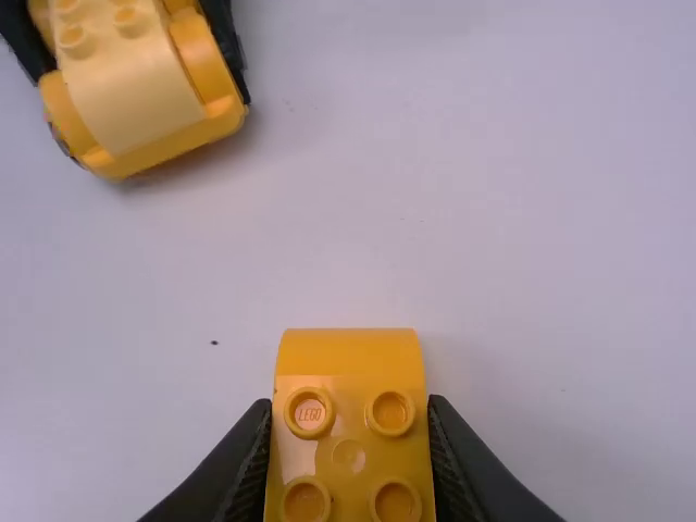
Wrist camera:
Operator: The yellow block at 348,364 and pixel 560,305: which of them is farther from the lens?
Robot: pixel 560,305
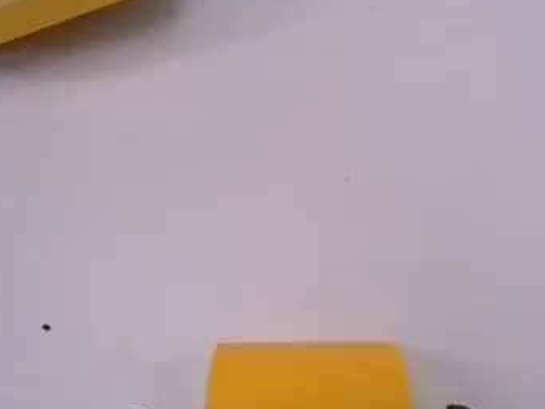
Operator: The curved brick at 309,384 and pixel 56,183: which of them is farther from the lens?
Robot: pixel 56,183
